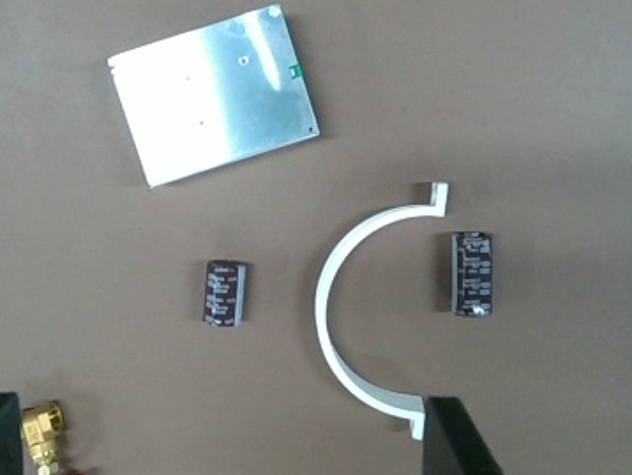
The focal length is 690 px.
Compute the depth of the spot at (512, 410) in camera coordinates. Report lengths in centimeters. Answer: 57.7 cm.
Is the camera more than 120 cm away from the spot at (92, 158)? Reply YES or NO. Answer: NO.
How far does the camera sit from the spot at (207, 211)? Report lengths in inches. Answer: 21.1 in.
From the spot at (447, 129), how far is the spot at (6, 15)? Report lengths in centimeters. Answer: 35.4 cm.
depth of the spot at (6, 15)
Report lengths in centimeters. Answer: 49.9 cm.
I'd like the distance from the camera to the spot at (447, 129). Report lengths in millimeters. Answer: 536 mm.
